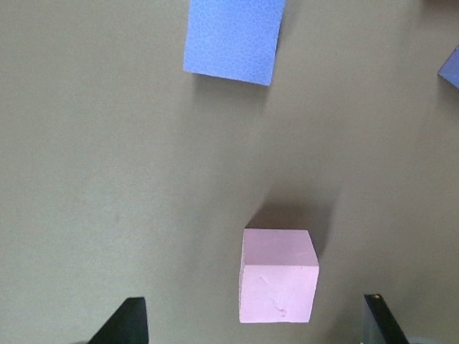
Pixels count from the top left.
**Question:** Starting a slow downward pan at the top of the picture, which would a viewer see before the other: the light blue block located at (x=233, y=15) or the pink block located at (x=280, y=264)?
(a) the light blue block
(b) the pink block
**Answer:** a

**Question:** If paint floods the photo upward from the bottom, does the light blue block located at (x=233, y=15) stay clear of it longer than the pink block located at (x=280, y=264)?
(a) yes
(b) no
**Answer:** a

